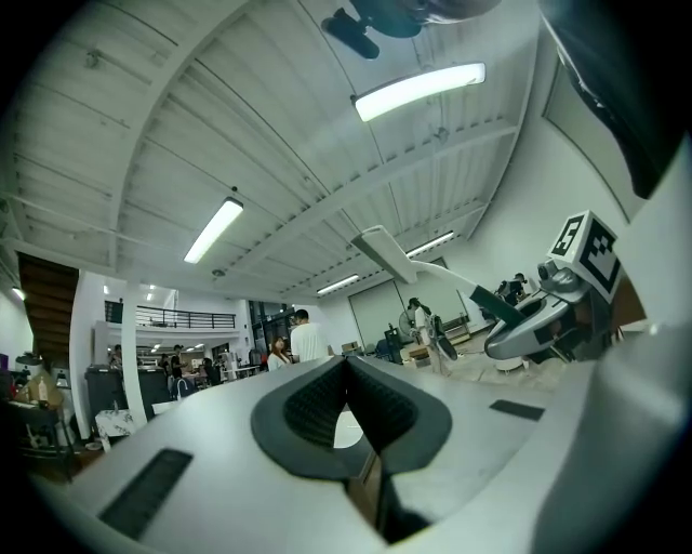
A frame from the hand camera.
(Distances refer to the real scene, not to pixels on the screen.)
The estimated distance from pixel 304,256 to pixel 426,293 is 3.78 m.
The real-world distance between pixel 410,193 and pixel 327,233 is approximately 1.47 m.
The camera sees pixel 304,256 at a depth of 3.14 m.
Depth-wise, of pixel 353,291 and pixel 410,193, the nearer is pixel 410,193.
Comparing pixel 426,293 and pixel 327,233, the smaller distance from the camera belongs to pixel 327,233.
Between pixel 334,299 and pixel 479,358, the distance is 4.14 m.
